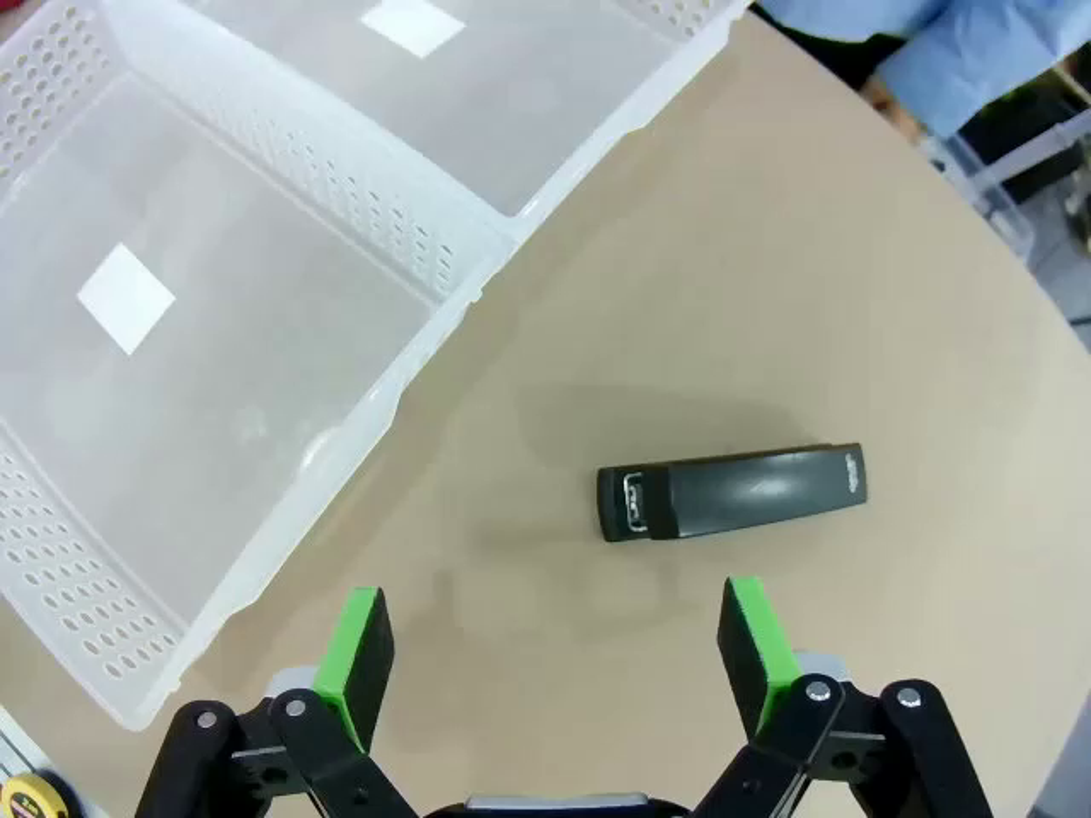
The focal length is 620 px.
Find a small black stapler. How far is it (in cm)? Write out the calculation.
Position in the image: (733, 491)
Opposite edges: (728, 456), (735, 528)
Size in pixels = √((735 − 728)² + (528 − 456)²) = 72 px
Actual size ≈ 2.7 cm
Distance = focal length × actual size / size in pixels = 620 × 2.7 / 72 = 23.2 cm
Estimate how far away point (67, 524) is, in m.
0.219
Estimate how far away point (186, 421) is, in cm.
24.1
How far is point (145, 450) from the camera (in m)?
0.236
